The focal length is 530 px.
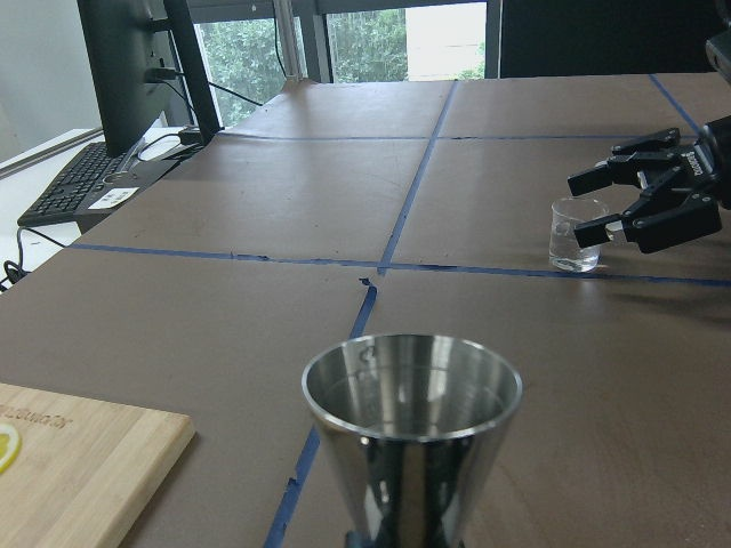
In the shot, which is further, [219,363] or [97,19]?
[97,19]

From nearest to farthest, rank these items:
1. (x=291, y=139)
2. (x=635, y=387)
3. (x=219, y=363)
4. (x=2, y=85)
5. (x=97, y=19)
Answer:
(x=635, y=387) < (x=219, y=363) < (x=97, y=19) < (x=291, y=139) < (x=2, y=85)

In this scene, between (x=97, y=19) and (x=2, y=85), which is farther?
(x=2, y=85)

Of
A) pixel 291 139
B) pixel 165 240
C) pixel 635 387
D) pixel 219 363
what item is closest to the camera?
pixel 635 387

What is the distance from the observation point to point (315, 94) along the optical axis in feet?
3.963

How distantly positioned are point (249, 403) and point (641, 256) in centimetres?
40.2

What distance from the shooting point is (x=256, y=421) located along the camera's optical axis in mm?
389

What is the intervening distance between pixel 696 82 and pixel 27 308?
1.177 meters

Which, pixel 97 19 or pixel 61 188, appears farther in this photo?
pixel 61 188

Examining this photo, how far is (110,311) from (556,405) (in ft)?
1.383

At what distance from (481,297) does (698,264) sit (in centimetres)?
21.5

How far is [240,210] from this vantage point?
704mm

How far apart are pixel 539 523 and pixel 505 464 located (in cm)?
4.3

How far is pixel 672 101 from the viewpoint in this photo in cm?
94.1

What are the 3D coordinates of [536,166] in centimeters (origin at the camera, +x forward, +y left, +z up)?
(74.7, -23.9, 15.6)

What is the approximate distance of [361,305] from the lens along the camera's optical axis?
1.644 feet

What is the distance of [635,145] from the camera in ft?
1.681

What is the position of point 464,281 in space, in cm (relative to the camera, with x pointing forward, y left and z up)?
(52.0, -9.6, -0.4)

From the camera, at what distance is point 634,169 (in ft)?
1.642

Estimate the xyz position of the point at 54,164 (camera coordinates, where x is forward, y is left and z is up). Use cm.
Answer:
(125.0, 73.5, 26.5)

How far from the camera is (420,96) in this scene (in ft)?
3.647

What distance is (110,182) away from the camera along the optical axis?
3.282 ft

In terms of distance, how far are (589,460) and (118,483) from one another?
0.978ft
